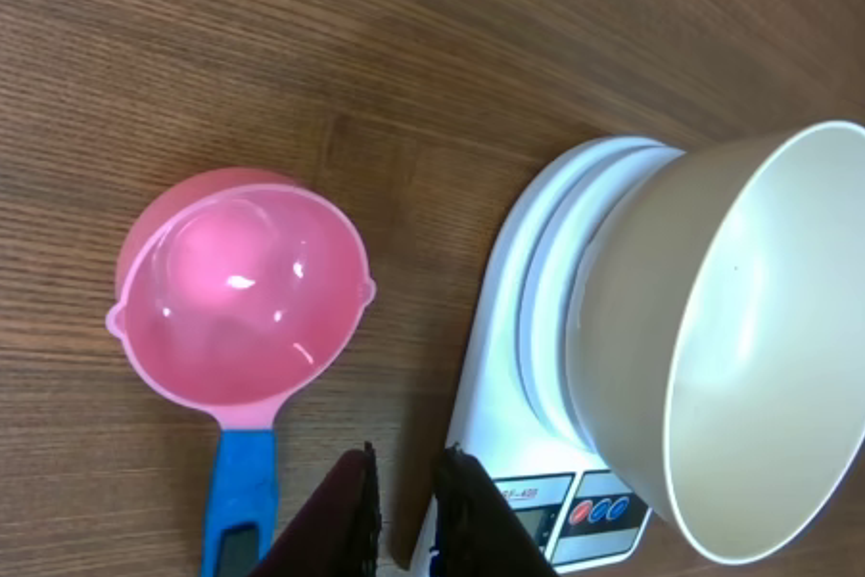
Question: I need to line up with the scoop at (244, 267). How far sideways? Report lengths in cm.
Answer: left by 5.7 cm

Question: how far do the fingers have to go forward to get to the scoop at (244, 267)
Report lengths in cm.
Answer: about 11.3 cm

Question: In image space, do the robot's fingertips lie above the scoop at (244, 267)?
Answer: no

